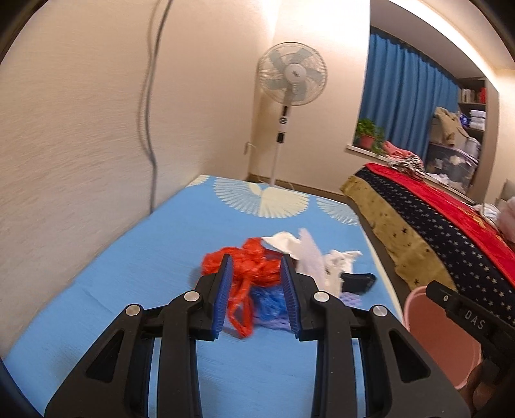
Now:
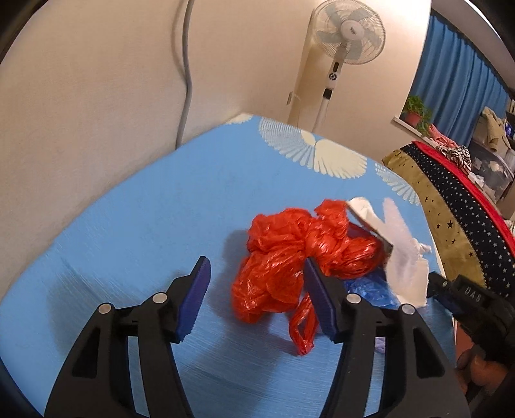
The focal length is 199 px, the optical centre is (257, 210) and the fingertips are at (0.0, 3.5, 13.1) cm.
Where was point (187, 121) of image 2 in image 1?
[157, 189]
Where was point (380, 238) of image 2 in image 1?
[289, 257]
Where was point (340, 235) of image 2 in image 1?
[257, 259]
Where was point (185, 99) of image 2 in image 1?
[153, 174]
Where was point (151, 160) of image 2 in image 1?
[133, 223]
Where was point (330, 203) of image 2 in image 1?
[251, 240]
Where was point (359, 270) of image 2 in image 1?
[276, 279]
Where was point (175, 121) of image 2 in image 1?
[147, 191]
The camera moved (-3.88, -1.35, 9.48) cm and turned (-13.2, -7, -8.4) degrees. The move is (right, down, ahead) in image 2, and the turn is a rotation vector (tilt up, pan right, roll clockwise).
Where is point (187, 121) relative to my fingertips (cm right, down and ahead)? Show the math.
In image 1: (157, 189)
Lens distortion: too large to triangulate
Depth by eye ≈ 27.9 cm
Right of the camera ≈ -11.2 cm
Down from the camera ≈ -14.1 cm
Offset = (right, down, depth) - fingertips = (-11.2, -14.1, 27.9) - (0.0, 3.5, 13.1) = (-11.2, -17.6, 14.8) cm
Is that point where the fingertips would close? no
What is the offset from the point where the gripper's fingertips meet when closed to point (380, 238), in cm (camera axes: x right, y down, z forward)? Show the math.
In image 1: (289, 257)
Lens distortion: too large to triangulate
Depth by eye ≈ 14.3 cm
Right of the camera ≈ 10.3 cm
Down from the camera ≈ 2.4 cm
Offset = (right, down, depth) - fingertips = (10.3, 2.4, 14.3) - (0.0, 3.5, 13.1) = (10.3, -1.1, 1.2) cm
Is that point where the fingertips would close? no
